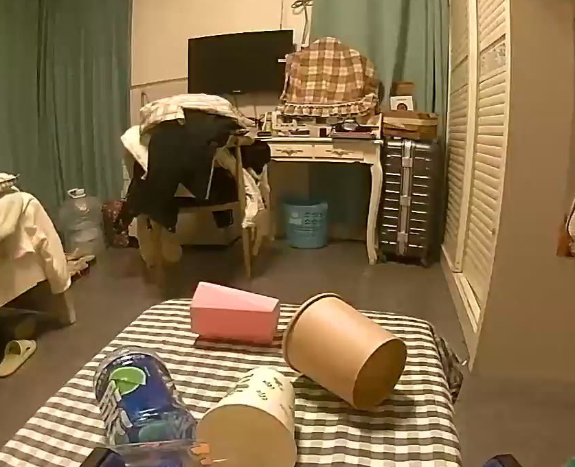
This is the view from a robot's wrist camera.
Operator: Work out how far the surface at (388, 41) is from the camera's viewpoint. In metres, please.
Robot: 2.45 metres.
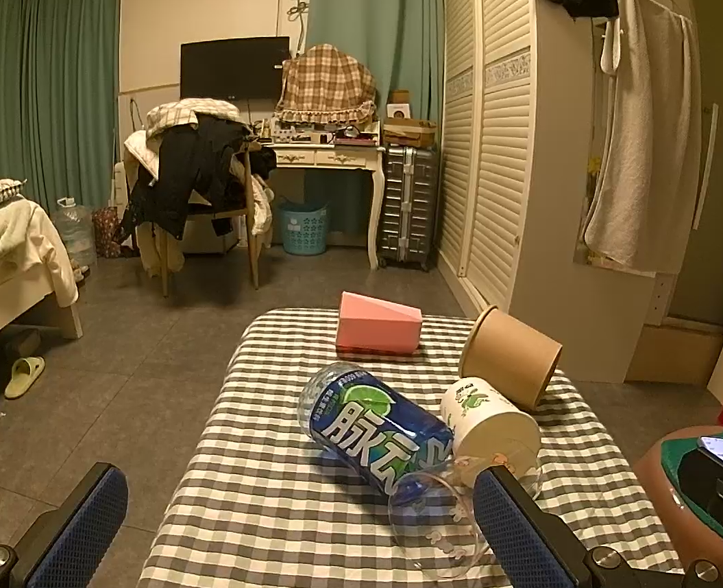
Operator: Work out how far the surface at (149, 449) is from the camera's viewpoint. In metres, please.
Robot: 0.93 metres.
